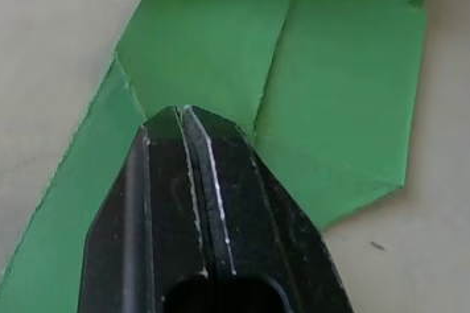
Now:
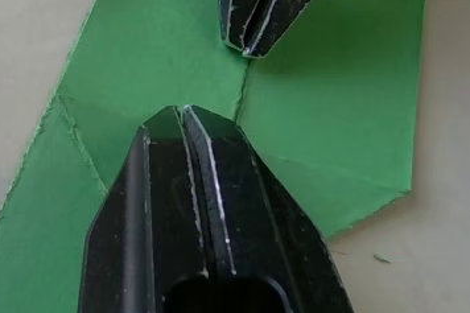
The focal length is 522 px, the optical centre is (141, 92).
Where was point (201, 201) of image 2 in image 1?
on the gripper
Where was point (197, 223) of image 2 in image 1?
on the gripper
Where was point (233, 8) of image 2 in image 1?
moved
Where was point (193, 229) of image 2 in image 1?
on the gripper
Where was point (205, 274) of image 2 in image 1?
on the gripper
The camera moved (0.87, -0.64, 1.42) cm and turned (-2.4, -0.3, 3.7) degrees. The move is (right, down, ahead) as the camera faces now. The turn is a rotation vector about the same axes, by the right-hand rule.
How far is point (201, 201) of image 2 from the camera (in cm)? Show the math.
Match in image 1: it moves with the camera, so can't triangulate
Depth ~ 6.7 cm
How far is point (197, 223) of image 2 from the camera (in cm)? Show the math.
Match in image 1: it moves with the camera, so can't triangulate
Depth ~ 6.4 cm
